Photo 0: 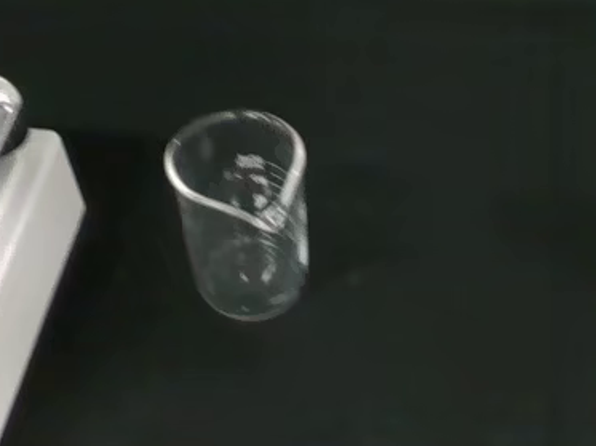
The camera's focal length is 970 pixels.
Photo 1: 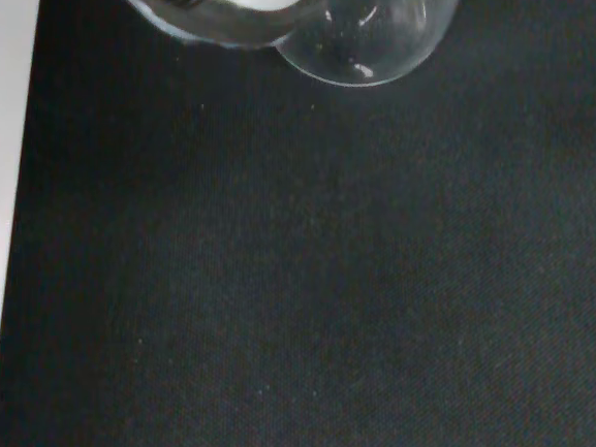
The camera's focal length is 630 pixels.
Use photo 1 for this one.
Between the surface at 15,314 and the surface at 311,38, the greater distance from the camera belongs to the surface at 311,38.
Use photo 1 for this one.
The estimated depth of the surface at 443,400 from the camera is 13.3 centimeters.
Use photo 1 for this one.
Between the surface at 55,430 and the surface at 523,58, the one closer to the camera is the surface at 55,430.
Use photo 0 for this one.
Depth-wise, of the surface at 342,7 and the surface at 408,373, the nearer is the surface at 408,373.
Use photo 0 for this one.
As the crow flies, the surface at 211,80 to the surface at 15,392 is 20.2 centimeters.
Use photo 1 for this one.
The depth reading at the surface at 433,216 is 14.8 centimeters.
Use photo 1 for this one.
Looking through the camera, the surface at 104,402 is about 13.1 centimeters away.
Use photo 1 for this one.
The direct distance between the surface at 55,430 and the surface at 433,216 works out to 9.3 centimeters.
